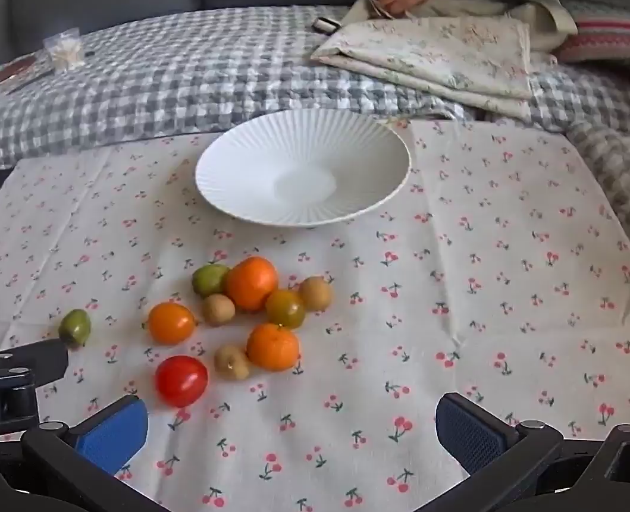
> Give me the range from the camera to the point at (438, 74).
553 millimetres.
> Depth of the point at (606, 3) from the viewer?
517 millimetres.
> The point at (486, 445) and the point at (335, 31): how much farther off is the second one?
621 millimetres.
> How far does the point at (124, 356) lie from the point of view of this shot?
331 millimetres.
